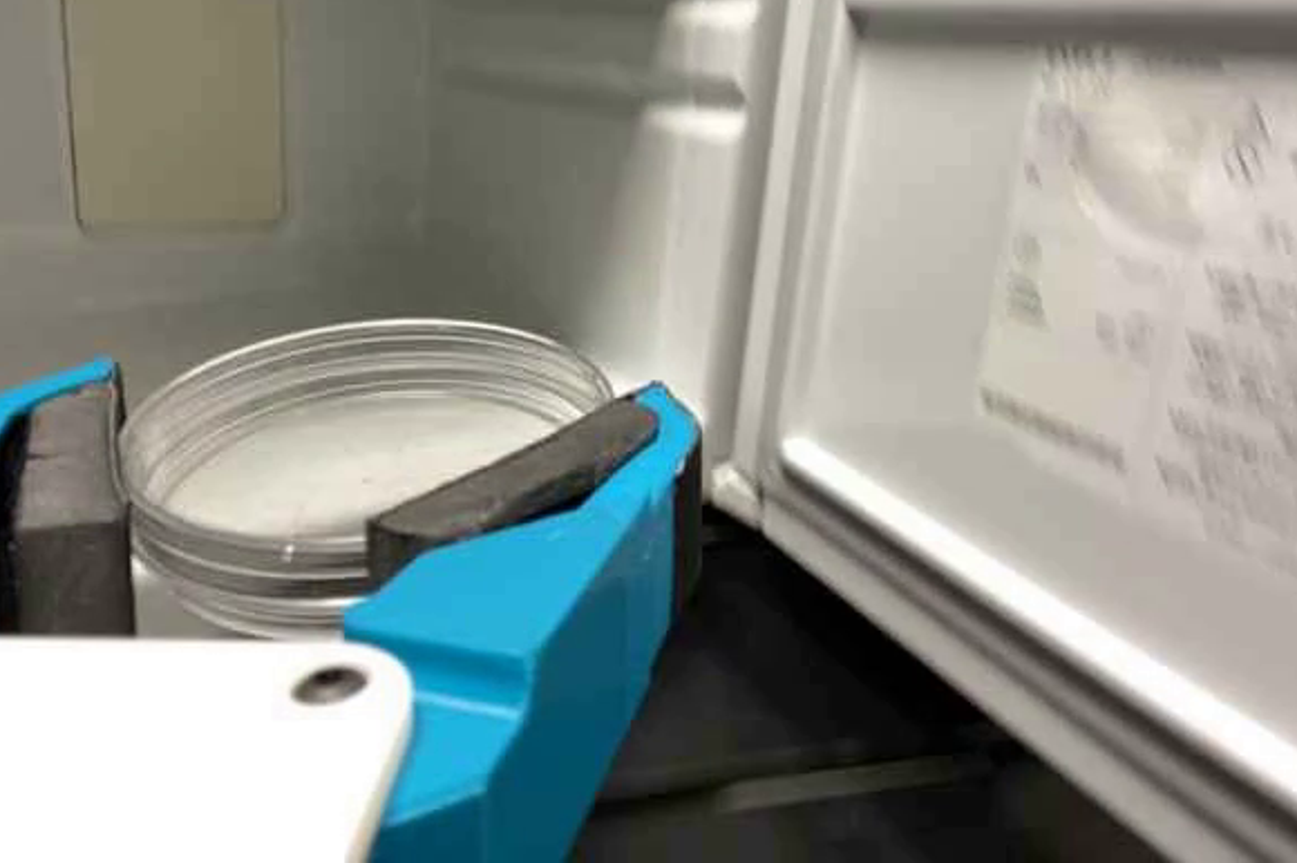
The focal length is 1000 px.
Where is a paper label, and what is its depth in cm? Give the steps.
Pixel: (1186, 336)
Edge pixels: (1179, 57), (1179, 528)
Span in pixels = 528 − 57 = 471 px
Actual span ≈ 11.7 cm
Depth = focal length × actual span ÷ span in pixels = 1000 × 11.7 ÷ 471 = 24.8 cm
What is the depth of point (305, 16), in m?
0.551
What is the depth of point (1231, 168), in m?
0.237
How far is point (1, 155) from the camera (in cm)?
49.2
